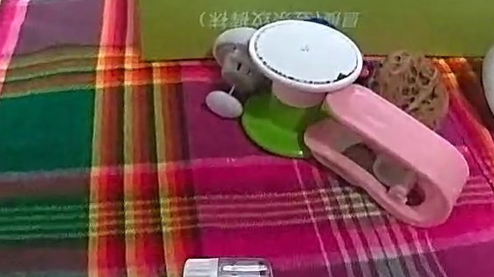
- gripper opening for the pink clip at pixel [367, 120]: 2.5 centimeters
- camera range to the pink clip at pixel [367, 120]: 14.4 centimeters
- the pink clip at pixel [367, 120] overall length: 4.3 centimeters
